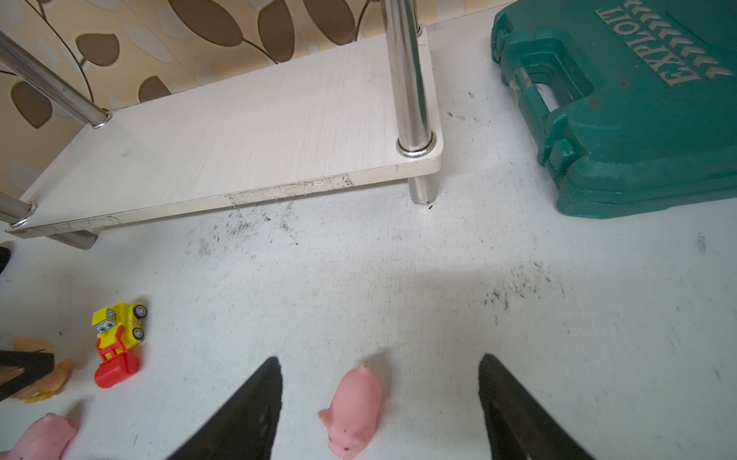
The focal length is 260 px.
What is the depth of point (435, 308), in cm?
20.6
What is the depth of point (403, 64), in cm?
15.1
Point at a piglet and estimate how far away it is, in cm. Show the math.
Position in the image: (349, 417)
Endpoints: (333, 397), (375, 427)
Size in the image = √((375 − 333)² + (427 − 397)²) = 52 px
Real size ≈ 3.2 cm
Depth = focal length × real size ÷ size in the image = 260 × 3.2 ÷ 52 = 16.0 cm
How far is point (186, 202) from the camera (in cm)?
25.8
